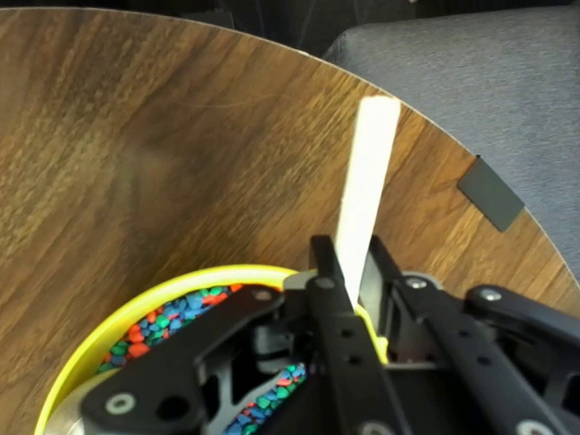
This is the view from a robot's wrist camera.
the point at <356, 212> depth estimate:
149 millimetres
the slim off-white spoon at <362, 194> depth (from camera):
146 millimetres
the point at <460, 342> observed depth:
97 millimetres
the point at <398, 31> depth:
1013 millimetres
